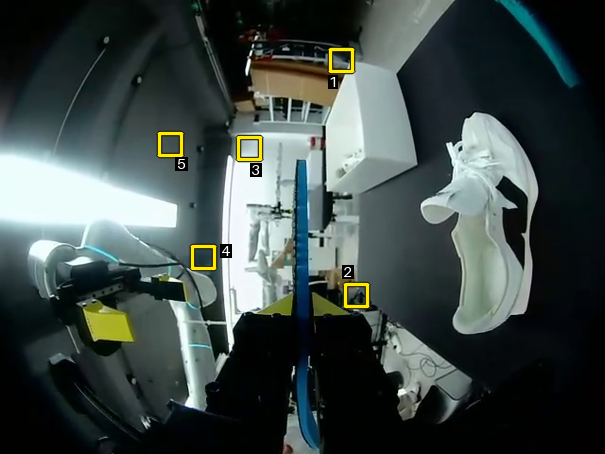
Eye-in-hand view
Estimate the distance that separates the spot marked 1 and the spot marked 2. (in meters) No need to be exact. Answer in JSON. {"value_m": 3.5}
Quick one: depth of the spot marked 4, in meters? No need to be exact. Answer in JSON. {"value_m": 4.4}
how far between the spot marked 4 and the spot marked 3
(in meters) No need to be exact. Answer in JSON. {"value_m": 2.9}
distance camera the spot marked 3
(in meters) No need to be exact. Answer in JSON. {"value_m": 4.7}
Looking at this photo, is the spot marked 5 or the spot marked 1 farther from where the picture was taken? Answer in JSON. {"value": "spot marked 5"}
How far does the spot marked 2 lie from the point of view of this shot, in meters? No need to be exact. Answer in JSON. {"value_m": 2.2}
